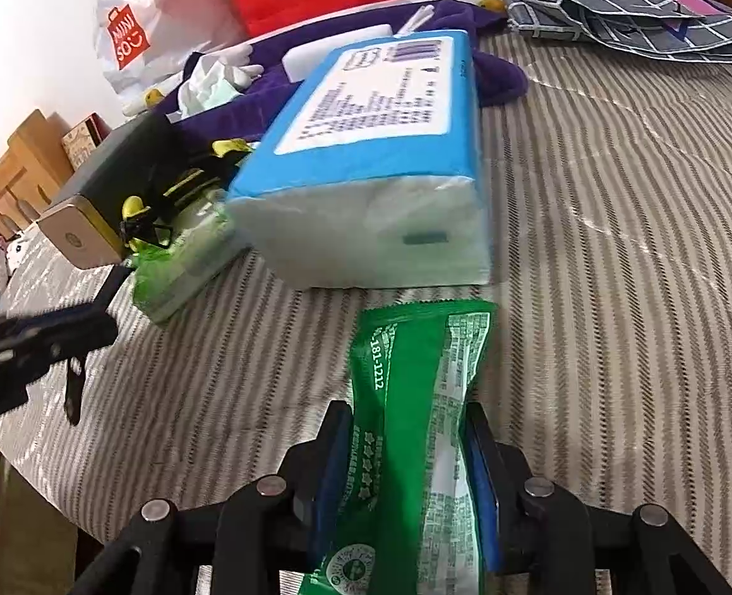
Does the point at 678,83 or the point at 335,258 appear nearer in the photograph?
the point at 335,258

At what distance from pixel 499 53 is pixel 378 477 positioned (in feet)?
1.126

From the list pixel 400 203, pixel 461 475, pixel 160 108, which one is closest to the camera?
pixel 461 475

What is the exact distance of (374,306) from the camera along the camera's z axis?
15.9cm

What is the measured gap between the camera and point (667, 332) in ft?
0.373

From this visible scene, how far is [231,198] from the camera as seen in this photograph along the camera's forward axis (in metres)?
0.131

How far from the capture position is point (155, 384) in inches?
6.81

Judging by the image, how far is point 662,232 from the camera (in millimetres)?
137

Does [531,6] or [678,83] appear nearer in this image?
[678,83]

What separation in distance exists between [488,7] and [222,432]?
44.4cm

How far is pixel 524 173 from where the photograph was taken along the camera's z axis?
18.1cm

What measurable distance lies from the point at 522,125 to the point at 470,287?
0.127 meters

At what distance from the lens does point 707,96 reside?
0.625ft

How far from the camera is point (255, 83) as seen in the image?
37.0cm

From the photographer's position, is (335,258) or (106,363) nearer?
(335,258)

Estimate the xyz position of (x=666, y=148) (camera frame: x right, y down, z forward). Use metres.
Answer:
(0.175, -0.092, 0.167)

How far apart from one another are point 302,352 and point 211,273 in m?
0.080

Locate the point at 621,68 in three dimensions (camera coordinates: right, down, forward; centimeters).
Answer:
(20.6, -19.7, 23.1)

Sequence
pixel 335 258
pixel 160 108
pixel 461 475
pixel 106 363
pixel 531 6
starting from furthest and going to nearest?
1. pixel 160 108
2. pixel 531 6
3. pixel 106 363
4. pixel 335 258
5. pixel 461 475

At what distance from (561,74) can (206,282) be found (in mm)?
290

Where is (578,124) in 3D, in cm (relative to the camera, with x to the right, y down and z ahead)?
(12.7, -10.9, 19.5)

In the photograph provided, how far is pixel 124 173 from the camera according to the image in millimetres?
240

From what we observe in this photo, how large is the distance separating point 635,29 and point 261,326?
1.200ft
